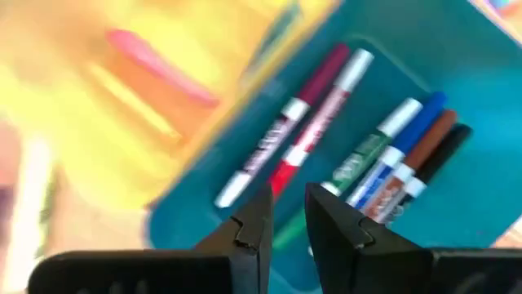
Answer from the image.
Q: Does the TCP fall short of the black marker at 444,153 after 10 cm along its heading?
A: no
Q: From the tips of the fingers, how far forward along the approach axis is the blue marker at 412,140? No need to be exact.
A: 7 cm
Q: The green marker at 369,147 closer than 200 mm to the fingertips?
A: yes
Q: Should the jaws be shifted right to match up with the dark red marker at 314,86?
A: yes
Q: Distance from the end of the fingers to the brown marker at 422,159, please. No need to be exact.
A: 11 cm
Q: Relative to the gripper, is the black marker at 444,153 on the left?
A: no
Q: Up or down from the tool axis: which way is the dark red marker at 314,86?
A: up
